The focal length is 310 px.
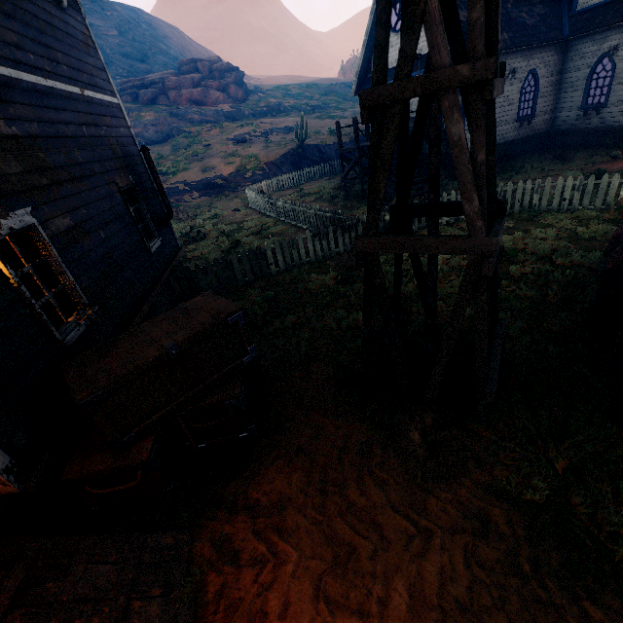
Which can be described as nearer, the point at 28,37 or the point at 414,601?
the point at 414,601

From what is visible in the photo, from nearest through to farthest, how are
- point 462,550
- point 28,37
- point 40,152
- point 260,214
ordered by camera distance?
point 462,550
point 40,152
point 28,37
point 260,214

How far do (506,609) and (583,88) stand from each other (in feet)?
72.6

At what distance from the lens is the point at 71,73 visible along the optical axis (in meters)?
6.10

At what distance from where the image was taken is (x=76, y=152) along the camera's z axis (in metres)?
5.61

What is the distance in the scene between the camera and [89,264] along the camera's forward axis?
5.21m

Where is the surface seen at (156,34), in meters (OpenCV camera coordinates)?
(-30.23, -53.93, 60.66)

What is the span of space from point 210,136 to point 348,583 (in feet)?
129

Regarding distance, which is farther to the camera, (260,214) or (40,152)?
(260,214)

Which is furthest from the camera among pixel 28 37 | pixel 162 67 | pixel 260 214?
pixel 162 67

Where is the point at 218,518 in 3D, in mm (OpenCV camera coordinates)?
(-974, 2167, 3264)

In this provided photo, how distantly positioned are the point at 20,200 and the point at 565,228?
1167cm

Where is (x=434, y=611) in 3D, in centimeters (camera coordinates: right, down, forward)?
(102, 250, 259)

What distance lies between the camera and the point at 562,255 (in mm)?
7195

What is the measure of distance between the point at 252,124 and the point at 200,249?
101ft

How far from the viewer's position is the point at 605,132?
15.3 meters

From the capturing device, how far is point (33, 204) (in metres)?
4.30

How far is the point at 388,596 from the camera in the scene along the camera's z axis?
270 cm

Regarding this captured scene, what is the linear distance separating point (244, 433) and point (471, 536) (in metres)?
2.91

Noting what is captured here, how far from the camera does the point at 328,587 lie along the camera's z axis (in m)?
2.71

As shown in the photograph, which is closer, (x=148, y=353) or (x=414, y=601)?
(x=414, y=601)

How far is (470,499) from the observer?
129 inches

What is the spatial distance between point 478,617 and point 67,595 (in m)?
3.41
